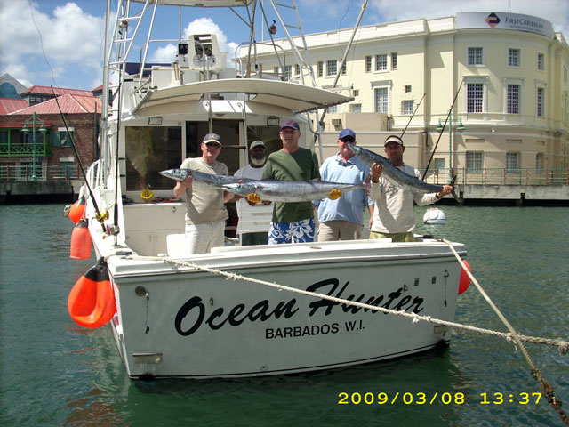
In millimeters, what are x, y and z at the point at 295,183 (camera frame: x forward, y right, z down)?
(4793, 97, -261)

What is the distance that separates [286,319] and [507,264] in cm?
875

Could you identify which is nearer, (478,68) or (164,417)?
(164,417)

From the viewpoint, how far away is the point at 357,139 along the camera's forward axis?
151 ft

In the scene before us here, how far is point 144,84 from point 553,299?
7.00 m

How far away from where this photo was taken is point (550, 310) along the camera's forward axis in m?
8.03

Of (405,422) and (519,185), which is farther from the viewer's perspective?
(519,185)

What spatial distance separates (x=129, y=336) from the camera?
4.46 metres

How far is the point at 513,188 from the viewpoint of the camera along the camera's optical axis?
33281 millimetres

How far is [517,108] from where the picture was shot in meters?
49.1

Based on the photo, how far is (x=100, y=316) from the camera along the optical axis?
4.73 metres

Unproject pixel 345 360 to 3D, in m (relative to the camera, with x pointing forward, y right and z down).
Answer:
(5.01, 0.56, 1.35)

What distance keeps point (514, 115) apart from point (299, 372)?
48977 mm

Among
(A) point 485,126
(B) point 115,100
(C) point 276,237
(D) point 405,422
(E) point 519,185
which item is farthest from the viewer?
(A) point 485,126

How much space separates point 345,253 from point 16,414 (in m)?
3.09

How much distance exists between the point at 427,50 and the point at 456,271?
155 ft

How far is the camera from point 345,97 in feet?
22.1

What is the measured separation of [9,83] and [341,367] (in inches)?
2578

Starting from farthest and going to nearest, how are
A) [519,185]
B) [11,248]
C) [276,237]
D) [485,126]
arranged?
[485,126] > [519,185] > [11,248] > [276,237]

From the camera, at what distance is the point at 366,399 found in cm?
475

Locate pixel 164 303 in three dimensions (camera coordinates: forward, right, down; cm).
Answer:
(443, -98, 73)

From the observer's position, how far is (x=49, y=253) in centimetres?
1345

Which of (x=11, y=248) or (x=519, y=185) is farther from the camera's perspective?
(x=519, y=185)
